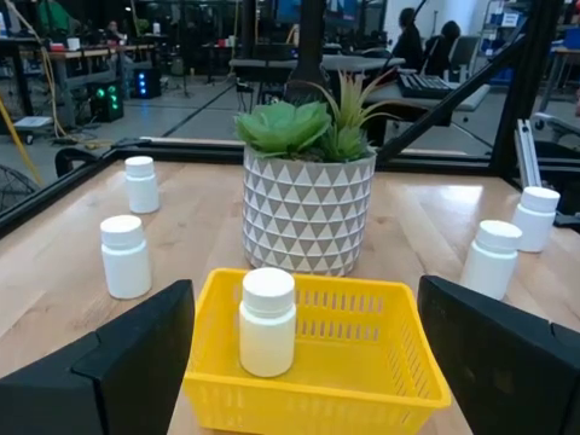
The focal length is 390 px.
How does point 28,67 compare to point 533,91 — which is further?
point 28,67

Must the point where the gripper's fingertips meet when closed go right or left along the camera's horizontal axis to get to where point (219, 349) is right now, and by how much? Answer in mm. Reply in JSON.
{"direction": "left", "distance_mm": 56}

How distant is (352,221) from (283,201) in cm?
6.9

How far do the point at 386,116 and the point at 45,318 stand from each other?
1.014 metres

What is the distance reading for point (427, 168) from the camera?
0.747 m

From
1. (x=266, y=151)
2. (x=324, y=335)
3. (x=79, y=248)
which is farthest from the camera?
(x=79, y=248)

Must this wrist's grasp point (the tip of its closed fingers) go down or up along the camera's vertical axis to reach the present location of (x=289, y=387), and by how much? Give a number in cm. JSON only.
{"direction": "down", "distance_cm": 6.9}

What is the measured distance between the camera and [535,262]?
17.69 inches

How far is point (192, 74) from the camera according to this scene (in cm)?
398.2

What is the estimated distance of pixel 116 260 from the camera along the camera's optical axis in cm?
33.5

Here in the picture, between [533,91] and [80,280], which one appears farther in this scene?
[533,91]

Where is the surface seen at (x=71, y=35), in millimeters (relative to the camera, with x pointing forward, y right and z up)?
(3206, -1847, 1541)

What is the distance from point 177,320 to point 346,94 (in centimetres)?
34.1

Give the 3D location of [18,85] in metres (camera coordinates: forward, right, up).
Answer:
(3.183, -2.305, 1.126)

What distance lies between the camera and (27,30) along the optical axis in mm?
3079

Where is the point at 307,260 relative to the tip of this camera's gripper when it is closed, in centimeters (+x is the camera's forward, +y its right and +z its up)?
(26.7, 1.3, -2.0)

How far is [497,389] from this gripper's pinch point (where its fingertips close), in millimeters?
50

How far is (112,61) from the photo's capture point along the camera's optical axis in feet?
11.684

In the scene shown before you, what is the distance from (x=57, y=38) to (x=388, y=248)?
3687mm

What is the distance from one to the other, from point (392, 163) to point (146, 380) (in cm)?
72.1

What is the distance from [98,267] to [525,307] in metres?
0.416

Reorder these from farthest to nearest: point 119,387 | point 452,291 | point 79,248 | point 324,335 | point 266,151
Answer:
point 79,248
point 266,151
point 324,335
point 452,291
point 119,387

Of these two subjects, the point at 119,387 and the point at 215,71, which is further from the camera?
the point at 215,71

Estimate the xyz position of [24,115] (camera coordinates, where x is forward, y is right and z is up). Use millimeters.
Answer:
(3445, -2437, 940)

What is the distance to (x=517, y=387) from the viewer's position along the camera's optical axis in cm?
7.2

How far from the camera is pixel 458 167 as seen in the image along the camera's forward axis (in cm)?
74.4

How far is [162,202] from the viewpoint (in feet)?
1.809
